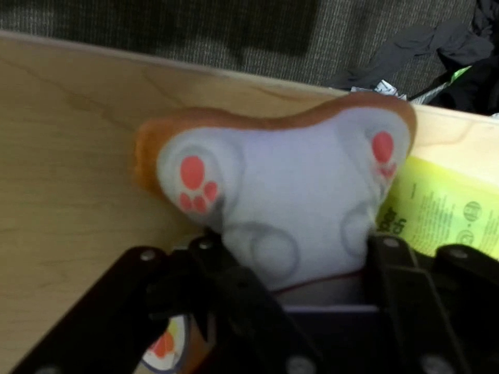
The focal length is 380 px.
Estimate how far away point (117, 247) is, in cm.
16.6
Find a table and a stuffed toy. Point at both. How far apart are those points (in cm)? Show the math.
Table: pixel (3, 182), depth ≈ 14.6 cm
Stuffed toy: pixel (289, 176), depth ≈ 12.8 cm
Difference in the image plane ≈ 10.6 cm
Depth difference = 14.6 − 12.8 = 1.8 cm
Total distance = √(difference in the image plane² + depth difference²) = √(10.6² + 1.8²) = 10.8 cm
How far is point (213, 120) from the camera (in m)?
0.130
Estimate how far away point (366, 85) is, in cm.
101.2
